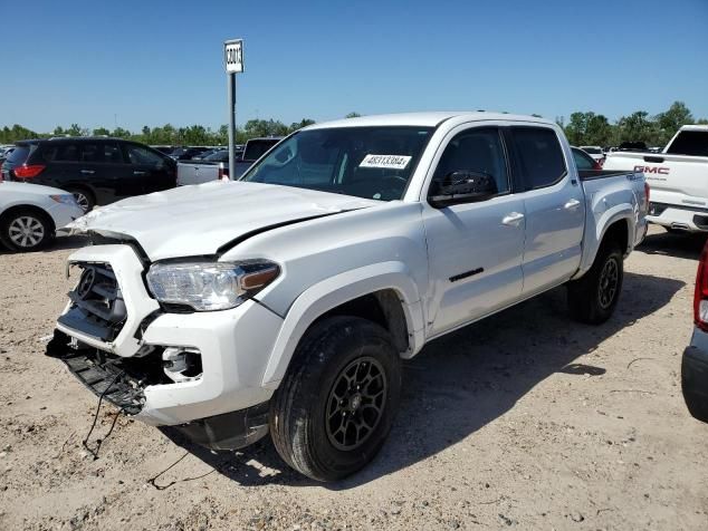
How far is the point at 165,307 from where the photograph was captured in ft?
8.03

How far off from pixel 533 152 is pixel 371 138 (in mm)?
1367

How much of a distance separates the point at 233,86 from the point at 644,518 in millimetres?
6824

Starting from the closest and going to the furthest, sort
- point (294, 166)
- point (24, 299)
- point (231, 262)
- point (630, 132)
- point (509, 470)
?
point (231, 262), point (509, 470), point (294, 166), point (24, 299), point (630, 132)

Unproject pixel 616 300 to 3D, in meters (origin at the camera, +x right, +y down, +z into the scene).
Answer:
(2.54, 0.34, 5.45)

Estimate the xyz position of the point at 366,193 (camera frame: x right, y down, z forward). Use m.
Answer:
(0.08, -0.43, 3.34)

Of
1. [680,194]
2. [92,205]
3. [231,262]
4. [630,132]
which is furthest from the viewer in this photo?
[630,132]

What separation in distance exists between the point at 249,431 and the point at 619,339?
3.75 metres

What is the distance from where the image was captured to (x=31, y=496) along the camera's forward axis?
276 centimetres

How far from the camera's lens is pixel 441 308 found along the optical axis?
3304mm

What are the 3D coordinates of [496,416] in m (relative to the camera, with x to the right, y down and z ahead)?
(0.91, 0.97, 3.61)

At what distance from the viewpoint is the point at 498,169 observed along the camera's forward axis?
3.94 metres

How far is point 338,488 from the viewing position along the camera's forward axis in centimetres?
287

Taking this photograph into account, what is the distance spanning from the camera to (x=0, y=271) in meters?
7.08

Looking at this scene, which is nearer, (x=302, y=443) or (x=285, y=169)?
(x=302, y=443)

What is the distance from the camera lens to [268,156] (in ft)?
14.3

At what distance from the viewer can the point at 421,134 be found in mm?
3511

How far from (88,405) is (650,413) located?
365cm

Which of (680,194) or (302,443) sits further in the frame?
(680,194)

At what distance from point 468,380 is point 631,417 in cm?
108

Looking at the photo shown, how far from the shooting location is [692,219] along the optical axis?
785 cm

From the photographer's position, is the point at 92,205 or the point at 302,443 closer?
the point at 302,443

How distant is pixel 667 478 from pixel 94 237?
326 cm
